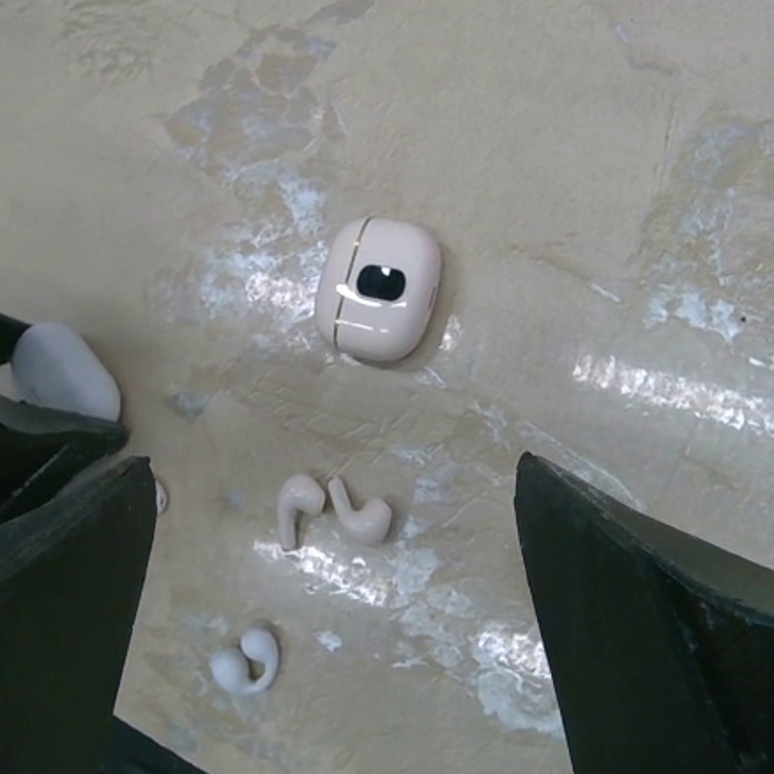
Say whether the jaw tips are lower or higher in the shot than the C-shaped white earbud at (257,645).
higher

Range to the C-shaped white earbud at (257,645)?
27cm

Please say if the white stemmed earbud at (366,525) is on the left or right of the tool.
right

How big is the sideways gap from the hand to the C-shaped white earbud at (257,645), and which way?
3cm left

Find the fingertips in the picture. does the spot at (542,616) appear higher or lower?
lower

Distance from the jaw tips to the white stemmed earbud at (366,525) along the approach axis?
4cm

